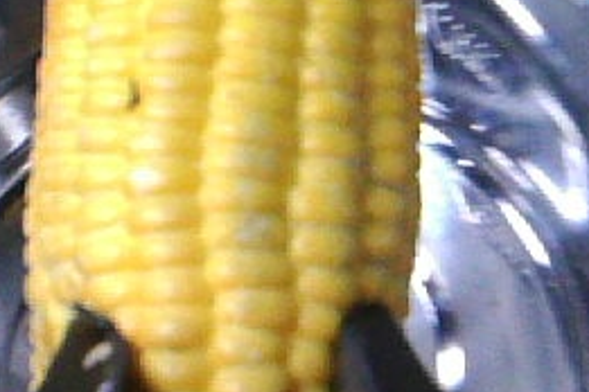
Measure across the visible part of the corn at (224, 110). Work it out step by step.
Actual size ≈ 3.9 cm
Endpoints: (38, 108), (415, 114)
Apparent size = sqrt((415 - 38)^2 + (114 - 108)^2) = 377 px
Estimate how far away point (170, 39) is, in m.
0.107
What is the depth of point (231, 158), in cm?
10.3
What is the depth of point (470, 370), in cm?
27.4
